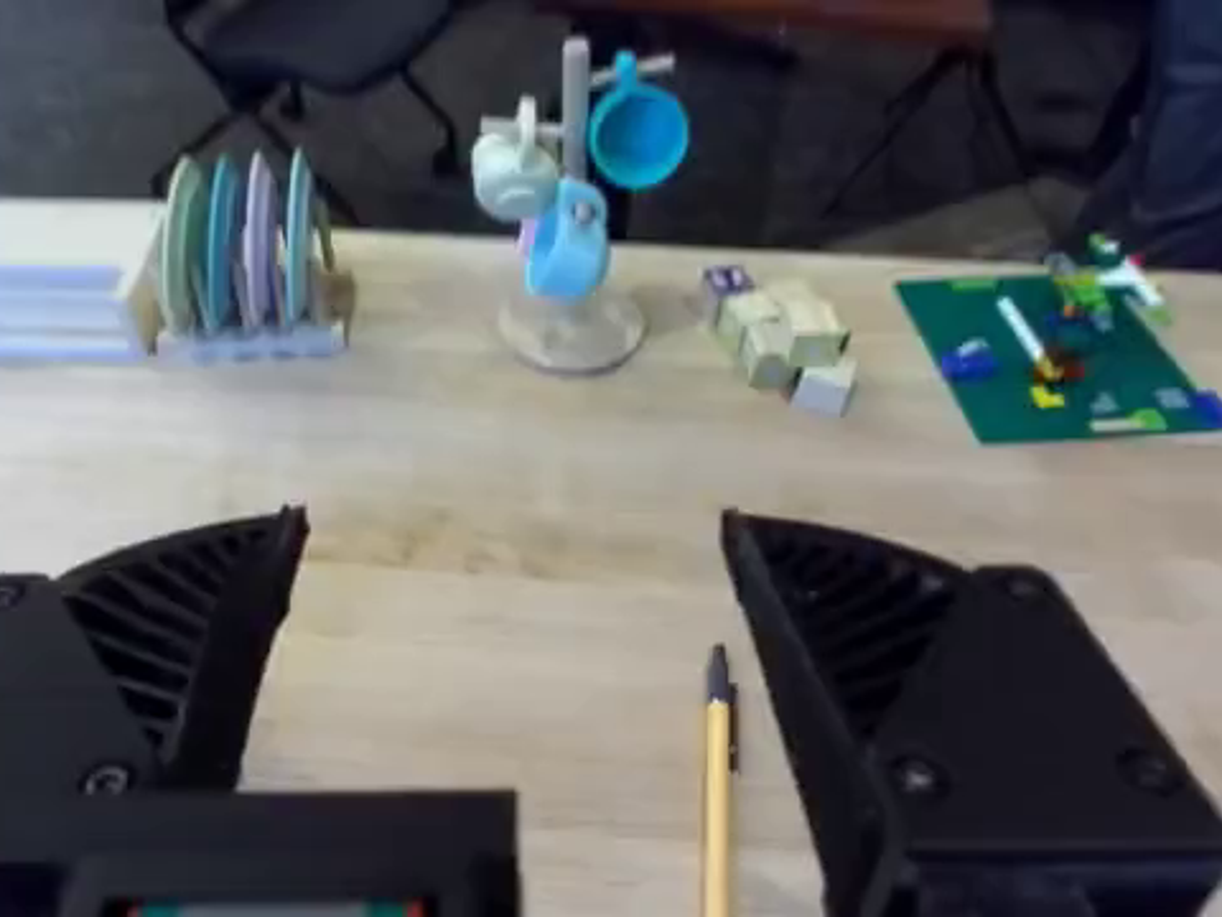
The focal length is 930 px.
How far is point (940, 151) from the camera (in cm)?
247.7
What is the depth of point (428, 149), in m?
2.44
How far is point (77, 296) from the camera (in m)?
0.63
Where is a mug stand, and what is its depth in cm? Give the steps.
Position in the image: (571, 334)
Opposite edges: (503, 338), (645, 325)
Size in pixels = sqrt((645 - 503)^2 + (338 - 325)^2) = 143 px
Actual size: about 10.0 cm
Depth = focal length * actual size / size in pixels = 930 * 10.0 / 143 = 65.0 cm
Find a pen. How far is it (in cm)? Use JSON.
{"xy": [724, 691], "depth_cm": 46.7}
